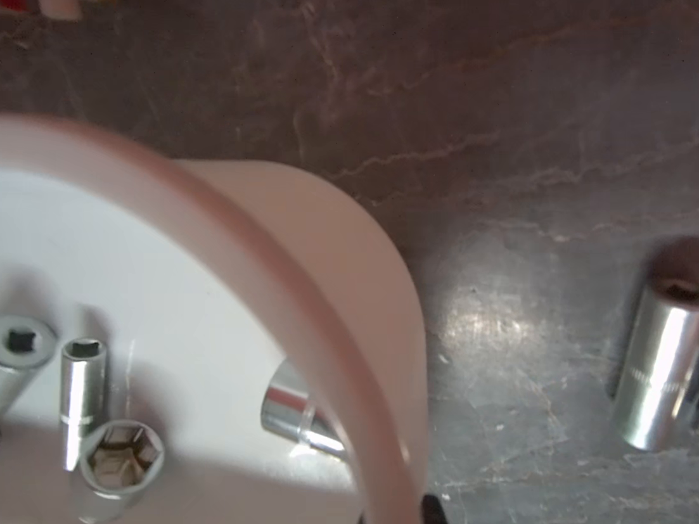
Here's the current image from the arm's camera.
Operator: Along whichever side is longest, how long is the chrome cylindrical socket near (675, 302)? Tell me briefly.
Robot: Somewhere around 5cm.
